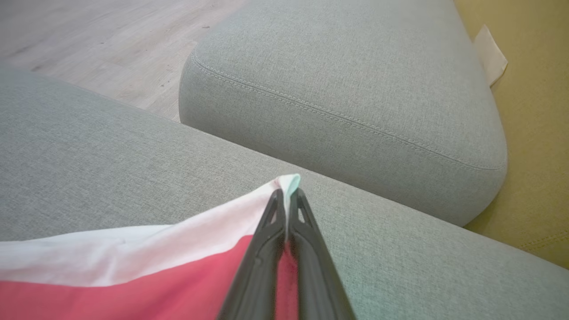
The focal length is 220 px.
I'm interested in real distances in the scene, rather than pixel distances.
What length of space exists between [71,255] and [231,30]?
0.404 meters

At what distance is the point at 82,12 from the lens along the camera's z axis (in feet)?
3.429

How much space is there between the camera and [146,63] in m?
0.863

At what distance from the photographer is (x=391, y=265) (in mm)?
156

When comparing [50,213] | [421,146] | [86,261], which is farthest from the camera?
[421,146]

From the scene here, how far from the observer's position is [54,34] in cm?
90.8

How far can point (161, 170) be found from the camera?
17.4 centimetres

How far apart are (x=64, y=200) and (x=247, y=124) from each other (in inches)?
9.52

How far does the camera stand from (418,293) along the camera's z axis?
0.478 feet

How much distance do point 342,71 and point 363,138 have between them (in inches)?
4.33

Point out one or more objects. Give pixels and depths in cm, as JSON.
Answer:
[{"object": "garment", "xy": [134, 266], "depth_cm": 11.1}]

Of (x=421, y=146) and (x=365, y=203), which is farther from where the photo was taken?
(x=421, y=146)

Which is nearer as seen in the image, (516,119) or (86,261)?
(86,261)

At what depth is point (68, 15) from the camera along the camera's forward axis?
39.78 inches

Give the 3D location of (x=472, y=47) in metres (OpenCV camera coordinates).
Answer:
(0.466, -0.322, 0.518)

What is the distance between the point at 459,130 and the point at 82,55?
1277 millimetres

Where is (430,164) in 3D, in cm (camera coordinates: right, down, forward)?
(20.7, -1.8, 30.6)

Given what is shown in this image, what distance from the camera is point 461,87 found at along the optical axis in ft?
1.199
